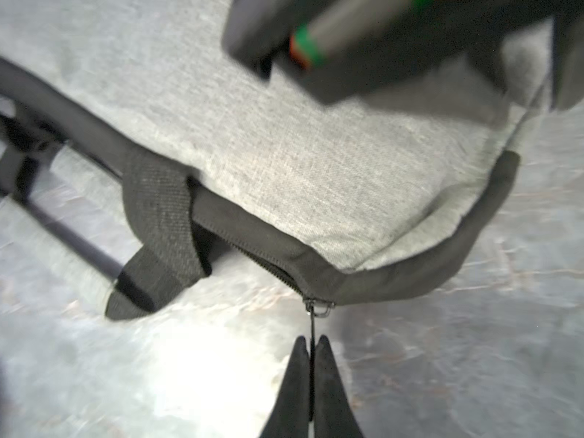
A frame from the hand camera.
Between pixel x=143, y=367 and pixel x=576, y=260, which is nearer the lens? Pixel x=576, y=260 is closest.
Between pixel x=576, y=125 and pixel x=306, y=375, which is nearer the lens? Pixel x=306, y=375 is closest.
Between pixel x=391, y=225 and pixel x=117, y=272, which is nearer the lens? Pixel x=391, y=225 is closest.
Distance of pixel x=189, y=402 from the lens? Close to 124 mm.
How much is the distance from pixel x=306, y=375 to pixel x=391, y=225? Just about 59 mm.
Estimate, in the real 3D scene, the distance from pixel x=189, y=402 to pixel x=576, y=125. Around 227 mm, point to point.
